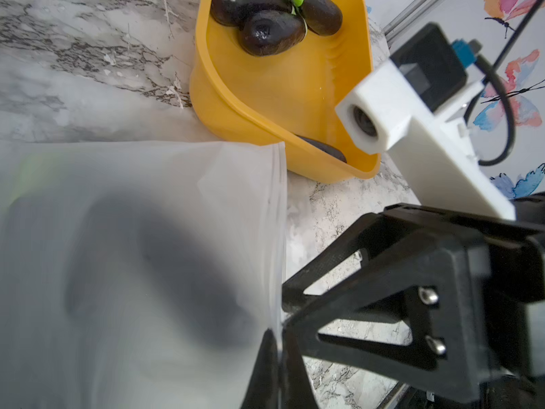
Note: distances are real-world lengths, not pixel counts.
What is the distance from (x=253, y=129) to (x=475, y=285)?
179mm

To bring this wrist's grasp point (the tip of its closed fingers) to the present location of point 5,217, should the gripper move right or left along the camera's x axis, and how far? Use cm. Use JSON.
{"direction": "left", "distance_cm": 15.2}

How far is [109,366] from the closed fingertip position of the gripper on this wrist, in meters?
0.12

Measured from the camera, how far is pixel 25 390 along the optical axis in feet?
0.39

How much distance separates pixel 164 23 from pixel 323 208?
0.27 metres

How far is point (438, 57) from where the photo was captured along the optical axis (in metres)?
0.09

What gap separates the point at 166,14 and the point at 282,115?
0.525ft

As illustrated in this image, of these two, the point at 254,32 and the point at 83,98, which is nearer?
the point at 83,98

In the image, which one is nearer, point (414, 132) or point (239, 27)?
point (414, 132)

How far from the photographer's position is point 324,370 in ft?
0.86

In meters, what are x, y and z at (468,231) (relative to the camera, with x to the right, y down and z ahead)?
(0.073, 0.009, 0.085)

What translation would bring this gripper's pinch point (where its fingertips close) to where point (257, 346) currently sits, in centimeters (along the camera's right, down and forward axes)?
(-1.2, 5.1, 8.1)

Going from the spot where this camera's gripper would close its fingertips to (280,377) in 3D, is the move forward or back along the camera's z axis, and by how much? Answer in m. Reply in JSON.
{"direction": "back", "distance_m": 0.019}

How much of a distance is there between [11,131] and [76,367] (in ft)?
0.48

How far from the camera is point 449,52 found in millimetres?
92

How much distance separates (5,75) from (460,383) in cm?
29.5

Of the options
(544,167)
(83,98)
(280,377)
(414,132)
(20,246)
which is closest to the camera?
(280,377)

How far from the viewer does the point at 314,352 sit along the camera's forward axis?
9.3 centimetres

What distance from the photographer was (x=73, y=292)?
137 mm

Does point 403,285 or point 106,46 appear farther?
point 106,46

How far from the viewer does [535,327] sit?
0.07 m

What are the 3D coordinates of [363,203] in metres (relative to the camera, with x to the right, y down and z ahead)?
(0.156, -0.001, 0.392)

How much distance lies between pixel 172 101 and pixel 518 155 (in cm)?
70.1

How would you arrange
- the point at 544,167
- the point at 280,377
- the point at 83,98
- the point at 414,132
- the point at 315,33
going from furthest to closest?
1. the point at 544,167
2. the point at 315,33
3. the point at 83,98
4. the point at 414,132
5. the point at 280,377

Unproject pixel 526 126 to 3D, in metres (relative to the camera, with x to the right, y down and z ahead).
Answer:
(0.552, -0.159, 0.496)

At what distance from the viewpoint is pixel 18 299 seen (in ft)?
0.41

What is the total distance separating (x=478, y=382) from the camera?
0.265 ft
